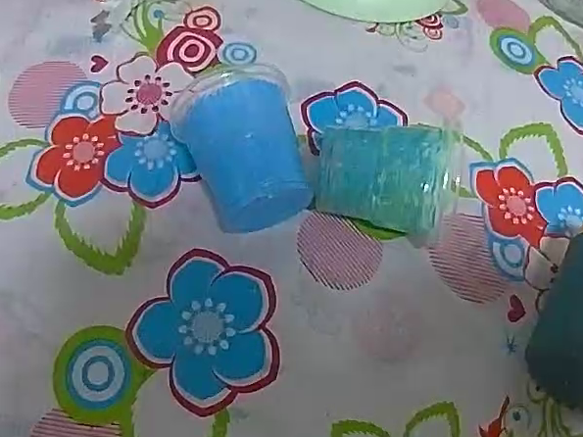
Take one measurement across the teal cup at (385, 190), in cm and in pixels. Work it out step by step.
Physical span ≈ 6.1 cm
Edges: (380, 229), (394, 125)
Span in pixels = √((394 - 380)² + (229 - 125)²) = 105 px
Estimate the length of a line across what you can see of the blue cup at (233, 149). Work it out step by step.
Physical span ≈ 6.1 cm
Edges: (192, 160), (296, 134)
Span in pixels = √((296 - 192)² + (160 - 134)²) = 107 px
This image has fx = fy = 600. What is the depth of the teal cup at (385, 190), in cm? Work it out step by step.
Depth = focal length × physical span / span in pixels = 600 × 6.1 / 105 = 34.9 cm
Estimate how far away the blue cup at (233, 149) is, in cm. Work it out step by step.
Depth = focal length × physical span / span in pixels = 600 × 6.1 / 107 = 34.2 cm
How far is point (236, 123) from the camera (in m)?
0.330
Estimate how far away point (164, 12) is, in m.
0.448
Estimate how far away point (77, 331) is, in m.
0.332
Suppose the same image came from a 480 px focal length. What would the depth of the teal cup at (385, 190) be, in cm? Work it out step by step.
Depth = focal length × physical span / span in pixels = 480 × 6.1 / 105 = 27.9 cm
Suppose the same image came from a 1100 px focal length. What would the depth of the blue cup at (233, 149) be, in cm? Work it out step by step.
Depth = focal length × physical span / span in pixels = 1100 × 6.1 / 107 = 62.7 cm
